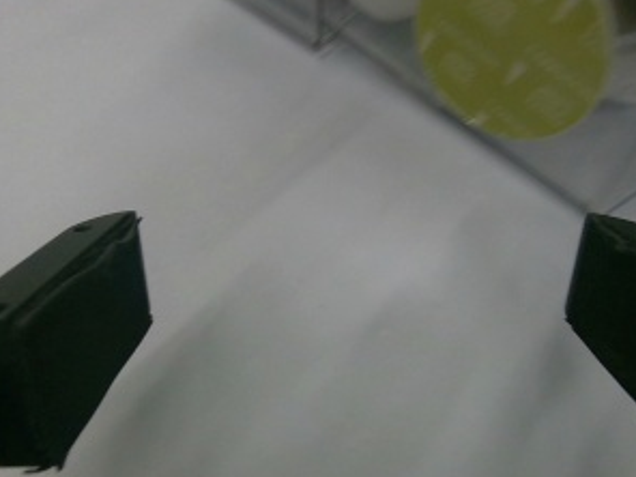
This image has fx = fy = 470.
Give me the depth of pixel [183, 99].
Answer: around 0.153 m
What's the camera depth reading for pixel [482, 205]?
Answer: around 0.136 m
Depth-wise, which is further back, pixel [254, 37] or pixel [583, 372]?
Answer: pixel [254, 37]
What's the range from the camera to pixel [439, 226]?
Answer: around 0.133 m
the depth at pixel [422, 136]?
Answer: around 0.147 m
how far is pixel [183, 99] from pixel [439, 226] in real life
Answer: around 0.091 m
